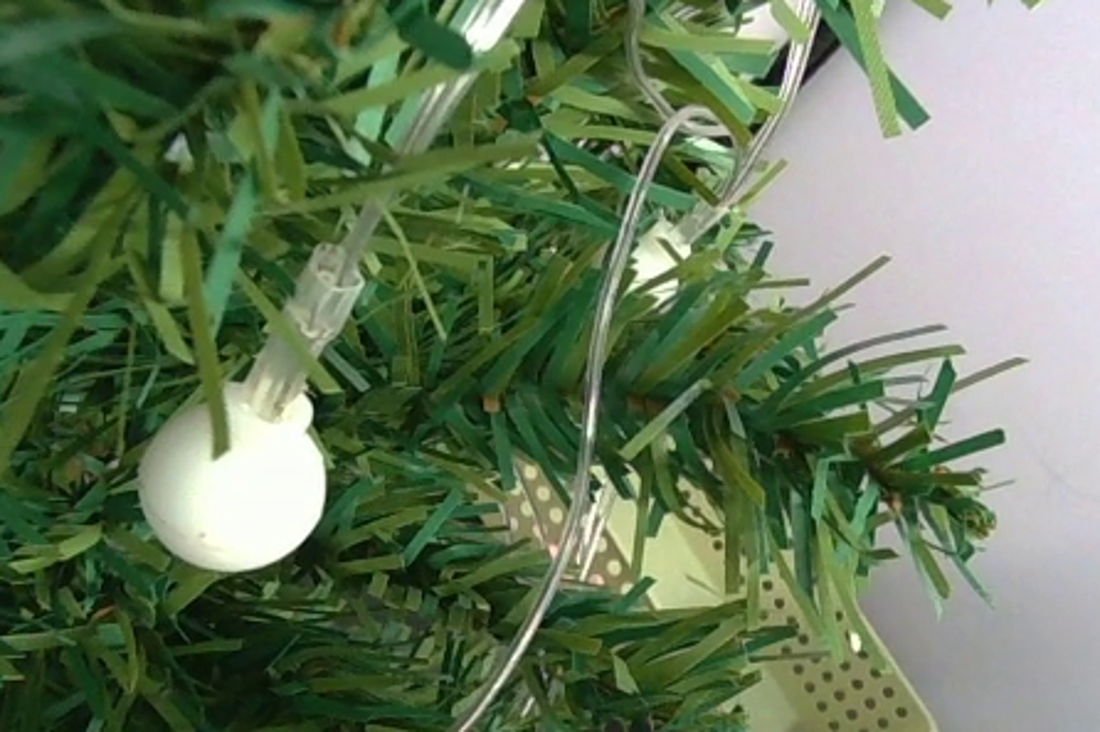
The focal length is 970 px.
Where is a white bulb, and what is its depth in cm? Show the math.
Position in the image: (233, 513)
Edge pixels: (139, 476), (324, 476)
Size in pixels = 324 − 139 = 185 px
Actual size ≈ 1.5 cm
Distance from the camera = focal length × actual size ÷ size in pixels = 970 × 1.5 ÷ 185 = 7.9 cm
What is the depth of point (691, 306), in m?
0.106
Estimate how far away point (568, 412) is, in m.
0.120
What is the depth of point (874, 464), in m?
0.107
